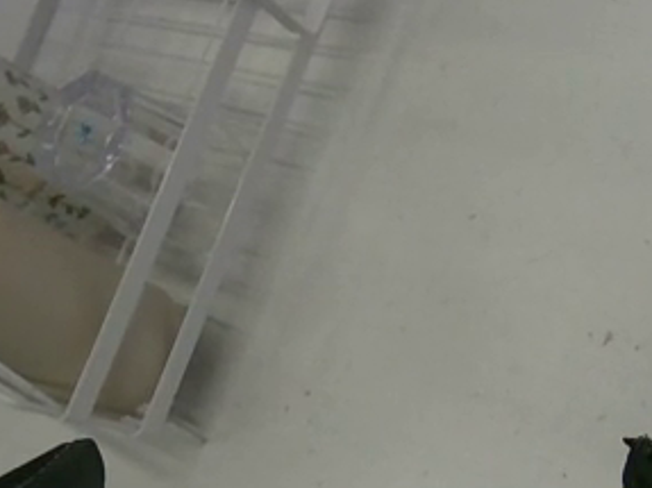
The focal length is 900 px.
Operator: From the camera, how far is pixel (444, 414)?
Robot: about 17.5 inches
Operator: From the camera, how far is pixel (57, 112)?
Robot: about 18.5 inches
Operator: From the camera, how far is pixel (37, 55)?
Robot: about 29.0 inches
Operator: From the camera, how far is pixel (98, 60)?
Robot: about 27.2 inches
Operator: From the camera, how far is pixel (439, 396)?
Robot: about 17.6 inches
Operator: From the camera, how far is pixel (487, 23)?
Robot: about 19.9 inches
